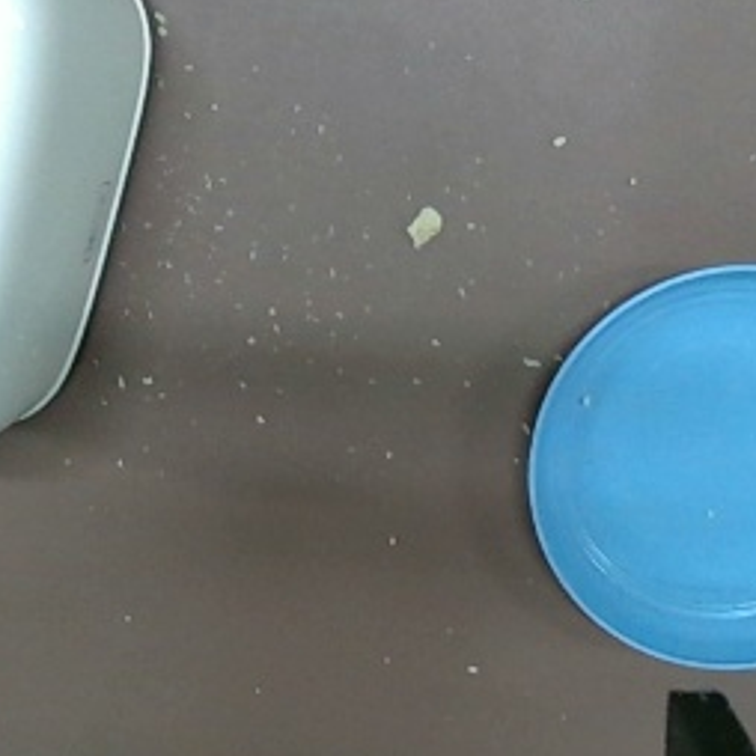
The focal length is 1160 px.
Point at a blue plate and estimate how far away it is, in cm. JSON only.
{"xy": [739, 444], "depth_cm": 55.8}
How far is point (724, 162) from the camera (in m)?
0.544
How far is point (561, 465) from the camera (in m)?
0.554
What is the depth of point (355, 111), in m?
0.543
